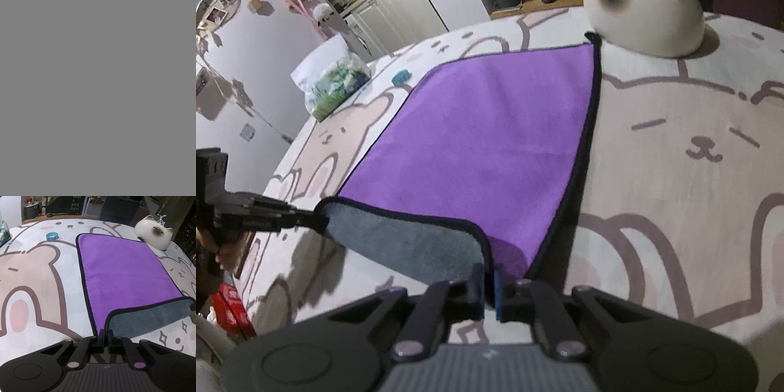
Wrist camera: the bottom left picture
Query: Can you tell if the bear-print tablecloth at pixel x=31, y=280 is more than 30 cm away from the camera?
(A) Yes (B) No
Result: B
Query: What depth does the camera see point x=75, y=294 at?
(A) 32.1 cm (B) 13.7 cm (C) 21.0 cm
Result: C
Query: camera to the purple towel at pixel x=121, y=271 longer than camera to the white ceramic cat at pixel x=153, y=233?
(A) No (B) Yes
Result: A
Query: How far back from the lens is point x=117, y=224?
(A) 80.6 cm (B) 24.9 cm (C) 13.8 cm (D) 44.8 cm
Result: D
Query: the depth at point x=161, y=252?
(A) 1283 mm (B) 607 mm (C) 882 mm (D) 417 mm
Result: D
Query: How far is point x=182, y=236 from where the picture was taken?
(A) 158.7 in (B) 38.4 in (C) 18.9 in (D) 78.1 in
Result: D
